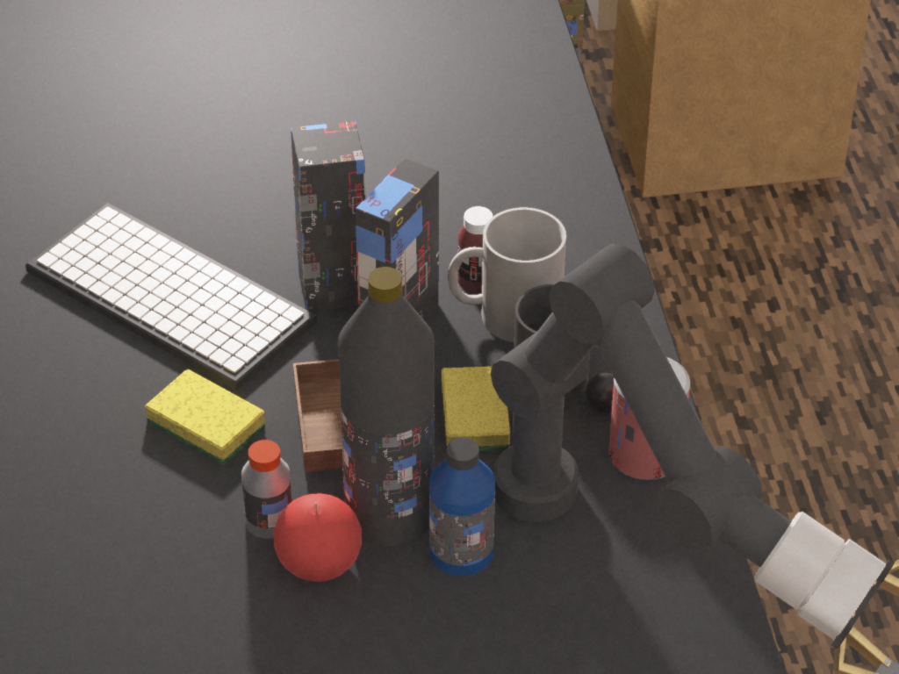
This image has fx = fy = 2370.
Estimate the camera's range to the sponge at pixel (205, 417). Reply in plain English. The range from the camera to the sponge at pixel (205, 417) is 239 cm.
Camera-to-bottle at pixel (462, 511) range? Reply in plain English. The estimated depth of the bottle at pixel (462, 511) from the camera is 221 cm.
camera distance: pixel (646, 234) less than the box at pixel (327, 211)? No
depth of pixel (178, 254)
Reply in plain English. From where the picture was taken, pixel (178, 254) is about 257 cm away.
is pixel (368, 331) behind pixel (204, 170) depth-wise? No
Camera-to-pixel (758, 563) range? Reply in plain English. The range from the camera to pixel (758, 563) is 204 cm.
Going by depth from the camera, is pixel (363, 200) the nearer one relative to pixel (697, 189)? Yes
